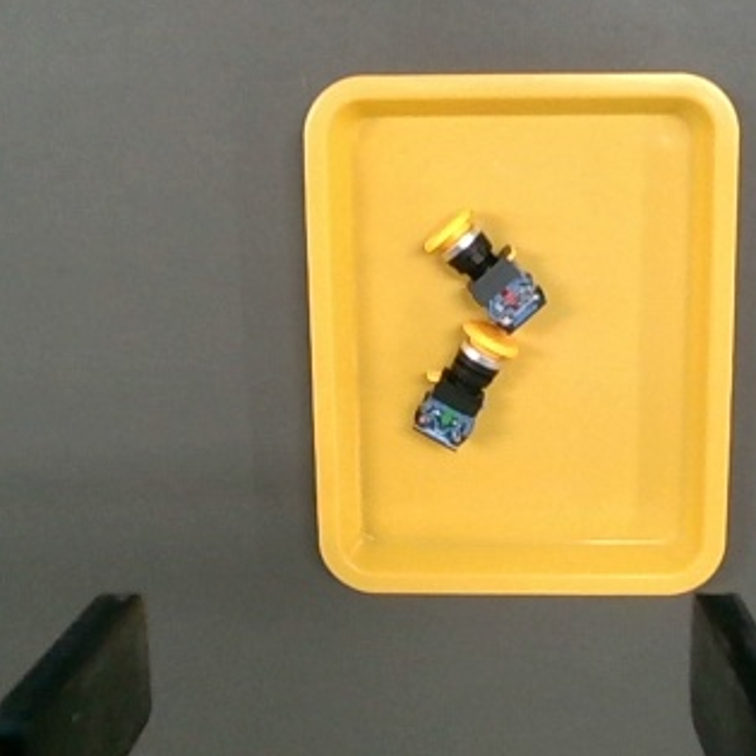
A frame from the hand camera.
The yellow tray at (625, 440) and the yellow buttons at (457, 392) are 121 millimeters apart.
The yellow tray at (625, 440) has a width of 265 millimeters.
